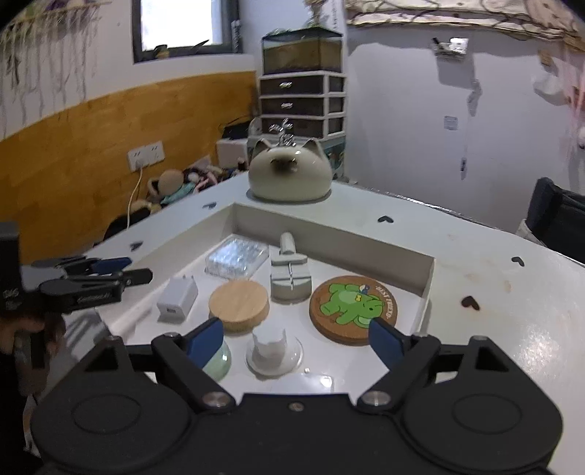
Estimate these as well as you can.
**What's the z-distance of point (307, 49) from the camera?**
85.9 centimetres

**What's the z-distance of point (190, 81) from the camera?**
100.2 centimetres

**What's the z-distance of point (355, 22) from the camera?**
79.7 centimetres

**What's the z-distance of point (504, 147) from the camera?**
75.7 centimetres

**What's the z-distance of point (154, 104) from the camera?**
91.4 centimetres

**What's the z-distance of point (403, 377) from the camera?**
6.3 centimetres

